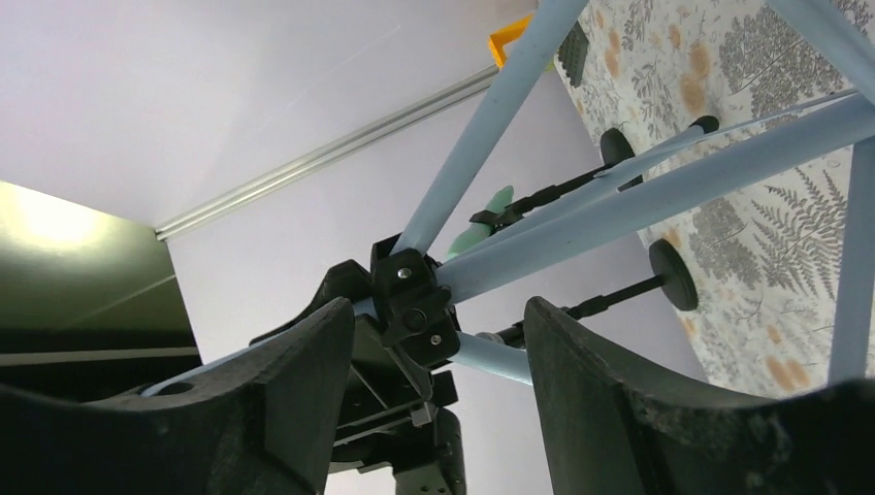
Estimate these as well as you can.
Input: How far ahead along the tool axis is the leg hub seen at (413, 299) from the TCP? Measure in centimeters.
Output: 2.5 centimeters
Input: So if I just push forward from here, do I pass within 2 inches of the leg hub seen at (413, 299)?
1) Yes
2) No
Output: 1
